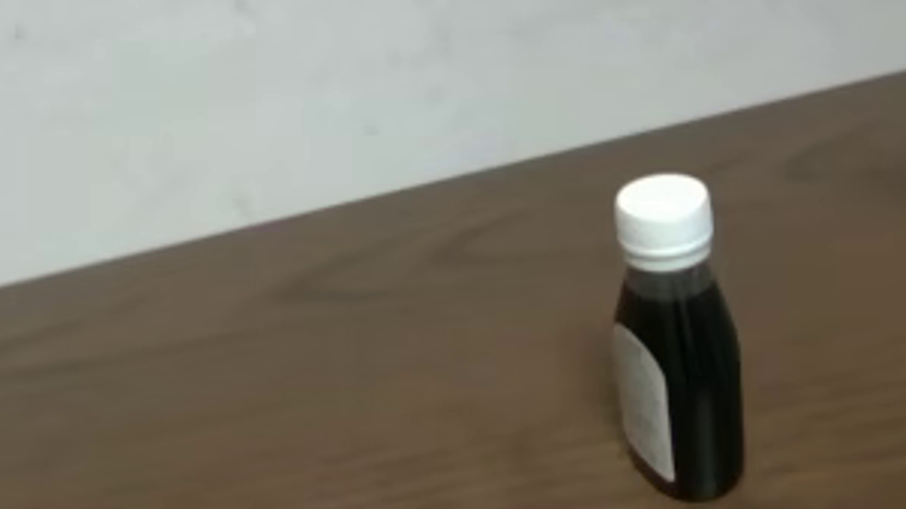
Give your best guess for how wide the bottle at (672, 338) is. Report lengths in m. approximately 0.040 meters
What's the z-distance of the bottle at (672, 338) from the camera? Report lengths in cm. approximately 31.3 centimeters
